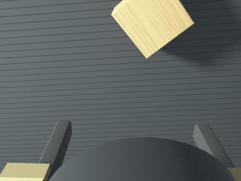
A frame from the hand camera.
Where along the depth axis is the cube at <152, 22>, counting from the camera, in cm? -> ~21.3 centimeters
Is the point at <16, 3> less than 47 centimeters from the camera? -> yes
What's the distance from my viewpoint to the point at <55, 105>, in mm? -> ~328 millimeters
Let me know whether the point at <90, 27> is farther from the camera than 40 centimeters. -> no
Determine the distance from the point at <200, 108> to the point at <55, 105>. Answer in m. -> ~0.214 meters
